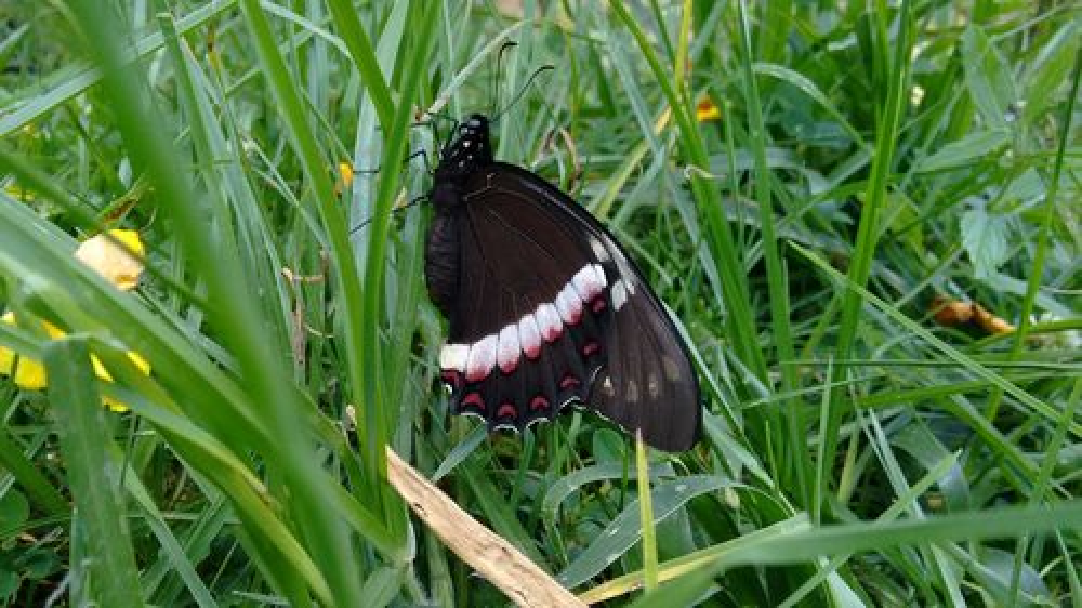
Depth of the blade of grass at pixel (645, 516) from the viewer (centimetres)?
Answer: 24.2 centimetres
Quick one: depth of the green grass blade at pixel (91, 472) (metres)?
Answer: 0.217 metres
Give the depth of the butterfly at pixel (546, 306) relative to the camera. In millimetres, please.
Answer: 340 millimetres
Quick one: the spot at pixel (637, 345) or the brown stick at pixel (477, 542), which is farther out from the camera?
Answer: the spot at pixel (637, 345)
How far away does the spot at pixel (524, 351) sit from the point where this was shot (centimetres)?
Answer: 33.2 centimetres
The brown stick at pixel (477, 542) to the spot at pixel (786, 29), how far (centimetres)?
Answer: 18.6 centimetres
